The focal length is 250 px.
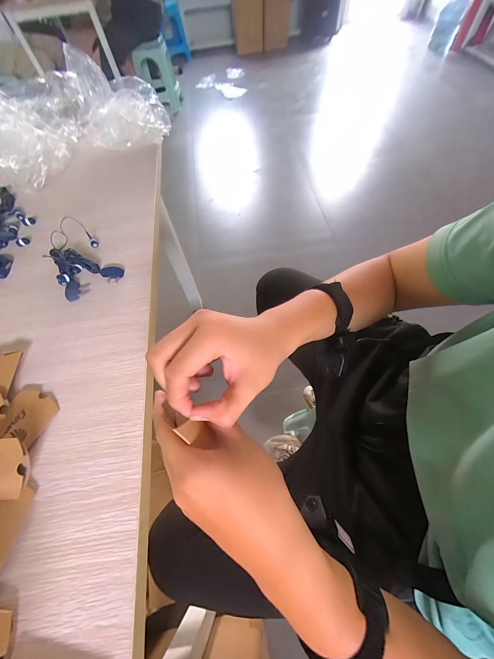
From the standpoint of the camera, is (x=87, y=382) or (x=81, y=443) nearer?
(x=81, y=443)

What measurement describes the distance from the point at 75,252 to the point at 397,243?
157.7 centimetres

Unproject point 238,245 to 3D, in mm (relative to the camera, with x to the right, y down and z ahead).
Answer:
(-50, -493, 1437)

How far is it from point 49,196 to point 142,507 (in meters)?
0.576

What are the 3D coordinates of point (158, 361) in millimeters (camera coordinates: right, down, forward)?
(-66, 24, 184)

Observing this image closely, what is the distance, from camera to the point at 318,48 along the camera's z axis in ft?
4.222

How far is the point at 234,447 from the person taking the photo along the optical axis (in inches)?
7.44

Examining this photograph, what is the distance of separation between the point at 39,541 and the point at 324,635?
0.256 metres

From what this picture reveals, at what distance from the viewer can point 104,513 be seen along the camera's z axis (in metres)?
0.238

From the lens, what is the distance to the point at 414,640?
0.215 meters

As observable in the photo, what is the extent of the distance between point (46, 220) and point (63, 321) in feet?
0.793

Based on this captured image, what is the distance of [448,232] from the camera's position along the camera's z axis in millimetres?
281

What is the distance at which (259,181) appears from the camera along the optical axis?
143.9 centimetres

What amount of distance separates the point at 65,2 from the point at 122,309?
2.194 meters

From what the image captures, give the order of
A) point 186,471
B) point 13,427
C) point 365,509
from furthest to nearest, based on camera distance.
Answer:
point 365,509
point 13,427
point 186,471

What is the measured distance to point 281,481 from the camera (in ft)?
0.628

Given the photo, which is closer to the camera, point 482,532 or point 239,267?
point 482,532

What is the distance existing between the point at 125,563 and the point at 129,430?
11.3cm

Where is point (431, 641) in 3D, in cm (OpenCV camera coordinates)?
(16.1, 27.2, 21.4)

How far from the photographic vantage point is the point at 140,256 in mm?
404

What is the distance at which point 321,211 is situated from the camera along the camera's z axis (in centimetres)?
134.0

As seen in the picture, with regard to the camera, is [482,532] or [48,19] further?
[48,19]

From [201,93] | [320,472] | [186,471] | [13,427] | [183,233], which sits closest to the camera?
[186,471]
